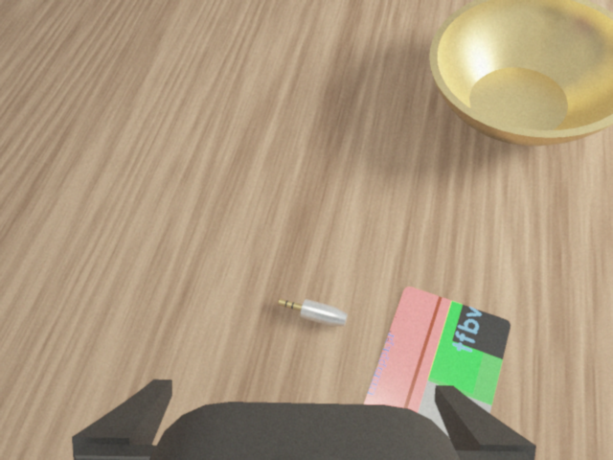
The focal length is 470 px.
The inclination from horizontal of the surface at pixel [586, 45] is 55 degrees.
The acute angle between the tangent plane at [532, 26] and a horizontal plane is 55 degrees.
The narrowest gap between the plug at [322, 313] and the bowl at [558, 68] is 11.9 cm.
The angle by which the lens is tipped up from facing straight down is 29 degrees.
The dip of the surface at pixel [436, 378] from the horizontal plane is 0 degrees.
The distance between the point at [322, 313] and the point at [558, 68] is 21.2 cm.
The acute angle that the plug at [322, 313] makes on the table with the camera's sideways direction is 18 degrees.
